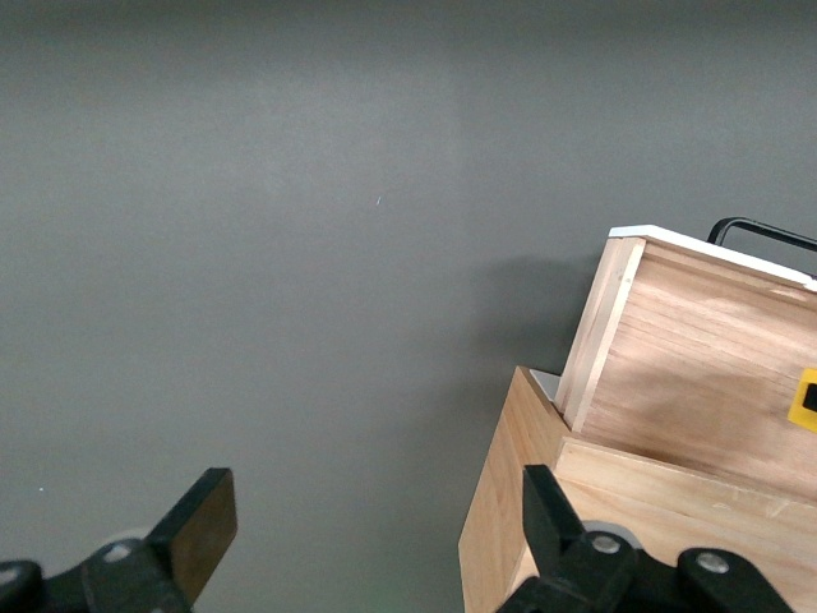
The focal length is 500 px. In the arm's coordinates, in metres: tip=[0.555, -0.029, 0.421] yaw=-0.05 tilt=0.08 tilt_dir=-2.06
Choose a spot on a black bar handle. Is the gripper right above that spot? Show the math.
Black bar handle: pixel (761, 229)
Where the gripper would land: (416, 304)
Error right in the image ≈ 0.307 m
Error up in the image ≈ 0.084 m
Image right, in the arm's axes = (cos(yaw), sin(yaw)) = (cos(-0.05), sin(-0.05)) = (0.999, -0.050)
Image up, in the arm's axes = (-sin(yaw), cos(yaw)) = (0.050, 0.999)
Move = error right × image right + error up × image up = 0.307 × (0.999, -0.050) + 0.084 × (0.050, 0.999) = (0.311, 0.069) m
Goal = tip + move = (0.555, -0.029) + (0.311, 0.069) = (0.866, 0.040) m
Distance to move = √(0.311² + 0.069²) = 0.319 m
Lined up (within 0.02 m)? 0.319 ≥ 0.02, so no
